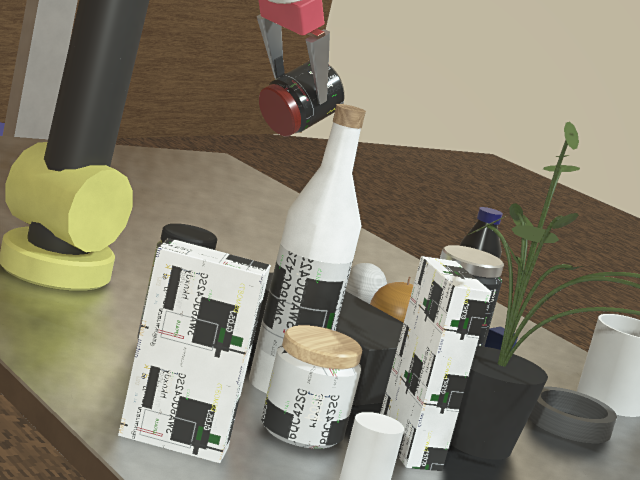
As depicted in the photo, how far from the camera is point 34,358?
4.647ft

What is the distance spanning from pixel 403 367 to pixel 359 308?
8.48 inches

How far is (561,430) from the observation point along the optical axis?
1.55 m

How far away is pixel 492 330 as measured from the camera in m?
1.77

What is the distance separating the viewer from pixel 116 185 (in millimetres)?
1643

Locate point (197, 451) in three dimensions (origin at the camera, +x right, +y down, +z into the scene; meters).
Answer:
(-0.109, 0.188, 1.278)

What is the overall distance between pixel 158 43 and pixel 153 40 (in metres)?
0.04

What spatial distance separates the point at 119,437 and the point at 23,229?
491 millimetres

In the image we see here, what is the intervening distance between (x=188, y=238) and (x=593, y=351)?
1.682 feet

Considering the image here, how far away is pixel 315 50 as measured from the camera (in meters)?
1.85

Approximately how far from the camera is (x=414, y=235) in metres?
5.60

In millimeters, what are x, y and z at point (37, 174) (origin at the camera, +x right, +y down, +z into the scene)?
(-321, -74, 1633)

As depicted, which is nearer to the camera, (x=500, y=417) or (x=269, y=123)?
(x=500, y=417)

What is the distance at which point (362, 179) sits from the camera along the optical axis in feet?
20.98

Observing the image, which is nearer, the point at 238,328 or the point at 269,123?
the point at 238,328

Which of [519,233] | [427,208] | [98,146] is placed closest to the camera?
[519,233]

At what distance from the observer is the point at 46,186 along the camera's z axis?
5.319 feet
